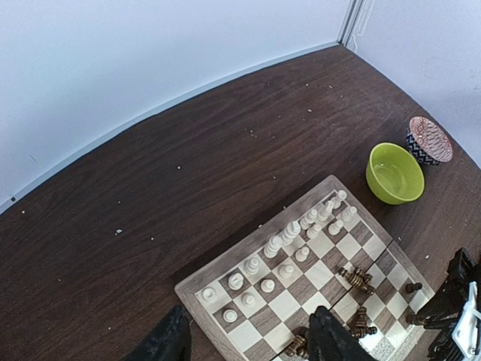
The lateral move that lines the hand up with the square wooden chessboard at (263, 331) is 1.7 centimetres to the right.
The lime-green bowl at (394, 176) sits 42.2 centimetres from the gripper's fingertips.
On the wrist cam picture, the square wooden chessboard is away from where the fingers aim, vertically, by 18.1 centimetres down.
The forward offset of the square wooden chessboard from the gripper's fingertips along the approach axis is 11.3 centimetres.
